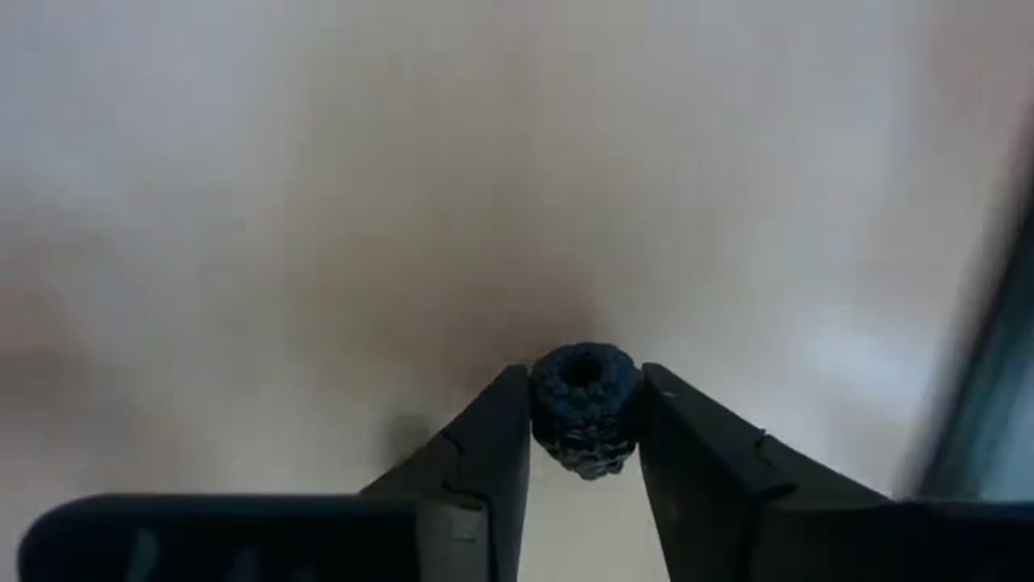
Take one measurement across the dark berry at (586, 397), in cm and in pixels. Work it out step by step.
Real size ≈ 2.6 cm
Edge pixels: (586, 343), (586, 479)
Size in the image = 479 - 343 = 136 px
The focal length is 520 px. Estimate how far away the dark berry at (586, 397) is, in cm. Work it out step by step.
Distance from the camera = focal length · real size / size in the image = 520 · 2.6 / 136 = 9.9 cm
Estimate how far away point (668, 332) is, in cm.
11.2
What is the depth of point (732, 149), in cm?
10.3
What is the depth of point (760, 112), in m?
0.102
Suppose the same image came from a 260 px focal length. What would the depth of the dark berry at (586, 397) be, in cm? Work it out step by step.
Distance from the camera = focal length · real size / size in the image = 260 · 2.6 / 136 = 5.0 cm
